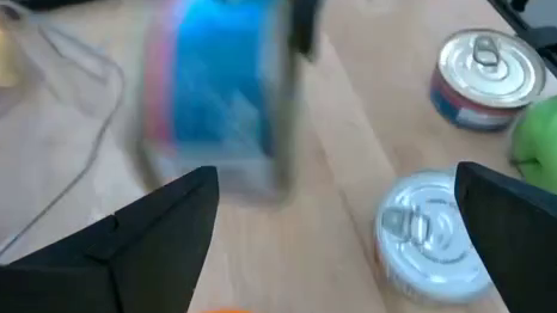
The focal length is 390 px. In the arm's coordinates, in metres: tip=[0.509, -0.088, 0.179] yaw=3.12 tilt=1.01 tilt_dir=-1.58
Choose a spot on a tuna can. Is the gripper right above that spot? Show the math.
Tuna can: at (220, 57)
Going straight down, the gripper lands at: (323, 309)
Offset right in the image ≈ -0.033 m
Offset up in the image ≈ 0.029 m
Image right, in the arm's axes = (cos(yaw), sin(yaw)) = (cos(3.12), sin(3.12)) = (-1.000, 0.022)
Image up, in the arm's axes = (-sin(yaw), cos(yaw)) = (-0.022, -1.000)
Move = offset right × image right + offset up × image up = -0.033 × (-1.000, 0.022) + 0.029 × (-0.022, -1.000) = (0.032, -0.030) m
Target = tip + move = (0.509, -0.088) + (0.032, -0.030) = (0.541, -0.118) m
Length of the move = √(0.032² + (-0.030)²) = 0.044 m
Lined up (within 0.02 m)? 0.044 ≥ 0.02, so no
